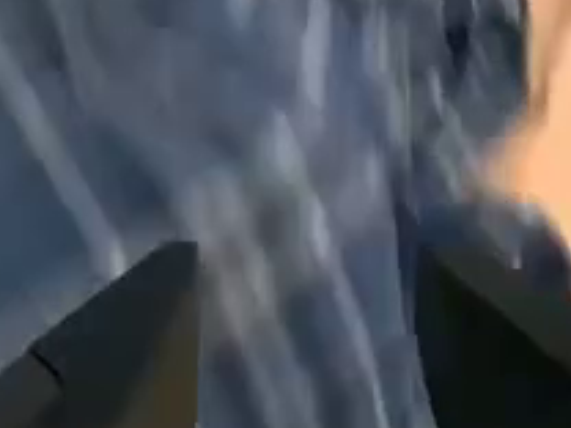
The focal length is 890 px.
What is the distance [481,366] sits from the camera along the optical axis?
0.085 meters

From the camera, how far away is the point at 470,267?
0.310 feet

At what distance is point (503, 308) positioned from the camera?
0.084 m

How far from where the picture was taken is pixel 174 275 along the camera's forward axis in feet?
0.305

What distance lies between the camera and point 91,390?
68 mm

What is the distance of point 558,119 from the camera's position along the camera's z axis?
1.658ft

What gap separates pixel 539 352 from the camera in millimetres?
76

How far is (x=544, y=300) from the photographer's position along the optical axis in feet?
0.285
